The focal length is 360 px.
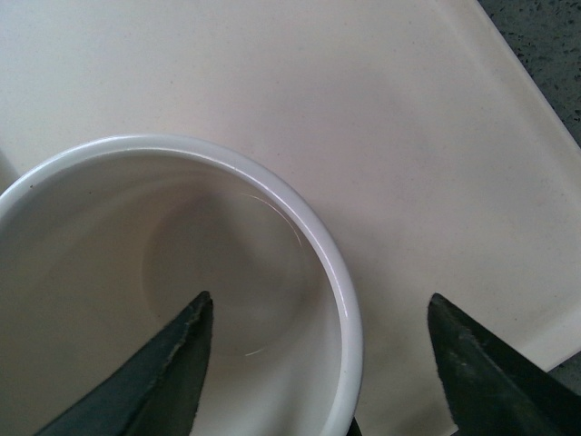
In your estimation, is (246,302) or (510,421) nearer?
(510,421)

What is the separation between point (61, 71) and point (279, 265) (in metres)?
0.134

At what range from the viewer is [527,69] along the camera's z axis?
0.540 ft

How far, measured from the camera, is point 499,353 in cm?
7.5

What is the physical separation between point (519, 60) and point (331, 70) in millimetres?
87

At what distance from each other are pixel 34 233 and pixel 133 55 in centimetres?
11.0

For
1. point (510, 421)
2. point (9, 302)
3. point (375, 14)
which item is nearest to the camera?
point (510, 421)

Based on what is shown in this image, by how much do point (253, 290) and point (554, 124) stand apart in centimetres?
15.3

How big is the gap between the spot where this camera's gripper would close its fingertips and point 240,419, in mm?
54

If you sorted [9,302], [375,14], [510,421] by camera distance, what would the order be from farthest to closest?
[375,14], [9,302], [510,421]

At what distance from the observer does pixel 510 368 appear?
71 millimetres

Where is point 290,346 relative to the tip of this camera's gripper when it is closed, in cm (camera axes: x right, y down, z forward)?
(-0.8, 3.1, 5.4)

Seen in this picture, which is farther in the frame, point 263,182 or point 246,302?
point 246,302

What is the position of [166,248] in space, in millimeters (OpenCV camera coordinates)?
(-56, 12, 164)

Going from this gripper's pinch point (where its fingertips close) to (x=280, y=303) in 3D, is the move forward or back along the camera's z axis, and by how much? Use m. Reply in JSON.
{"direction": "forward", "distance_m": 0.065}

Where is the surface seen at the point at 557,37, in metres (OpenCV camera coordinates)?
(0.121, -0.084, 0.162)

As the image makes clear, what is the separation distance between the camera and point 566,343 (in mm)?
159

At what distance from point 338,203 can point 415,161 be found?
4.0cm

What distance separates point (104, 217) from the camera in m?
0.113

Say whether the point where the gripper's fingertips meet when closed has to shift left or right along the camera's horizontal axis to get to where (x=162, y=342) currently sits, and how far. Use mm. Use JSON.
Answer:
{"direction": "left", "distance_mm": 35}

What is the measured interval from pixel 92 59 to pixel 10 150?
0.056m

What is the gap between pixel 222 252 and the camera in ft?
0.541

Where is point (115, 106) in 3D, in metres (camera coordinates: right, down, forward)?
(-0.080, -0.053, 0.164)

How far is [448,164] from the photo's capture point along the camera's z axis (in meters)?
0.164

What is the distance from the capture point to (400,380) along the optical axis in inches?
6.56

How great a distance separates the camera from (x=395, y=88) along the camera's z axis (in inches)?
6.42

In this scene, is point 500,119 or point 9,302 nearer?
point 9,302
